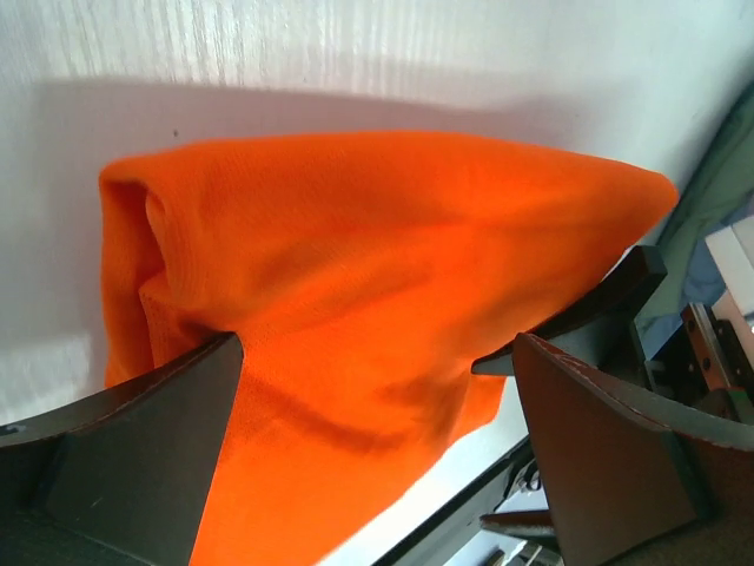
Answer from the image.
How far is the cloth seen at (370, 262) beyond where the jaws currently end, along the gripper axis, in cm?
=> 2.7cm
How far does the cloth seen at (370, 262) sit to either side of the jaws, in cm?
=> right: 0.2cm
